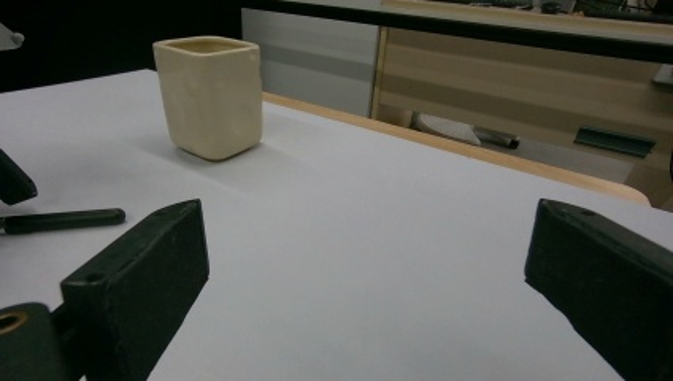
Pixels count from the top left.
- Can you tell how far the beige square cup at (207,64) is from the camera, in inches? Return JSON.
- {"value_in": 11.7}
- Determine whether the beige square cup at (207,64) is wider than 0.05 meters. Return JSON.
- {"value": true}
